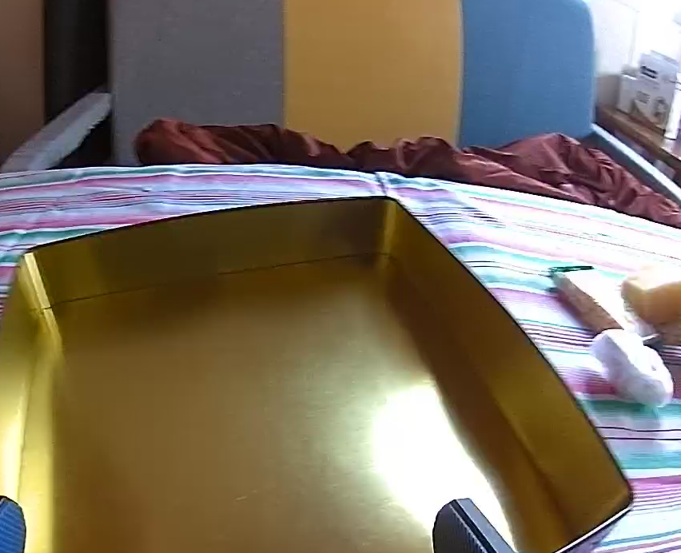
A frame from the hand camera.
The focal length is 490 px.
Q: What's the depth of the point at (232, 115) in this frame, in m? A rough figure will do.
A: 0.99
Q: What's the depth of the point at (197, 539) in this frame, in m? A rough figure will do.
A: 0.19
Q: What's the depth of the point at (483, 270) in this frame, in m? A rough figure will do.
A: 0.40
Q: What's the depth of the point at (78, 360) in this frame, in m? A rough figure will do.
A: 0.27
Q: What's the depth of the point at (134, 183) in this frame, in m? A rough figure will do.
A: 0.49
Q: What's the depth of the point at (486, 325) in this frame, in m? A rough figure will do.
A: 0.28
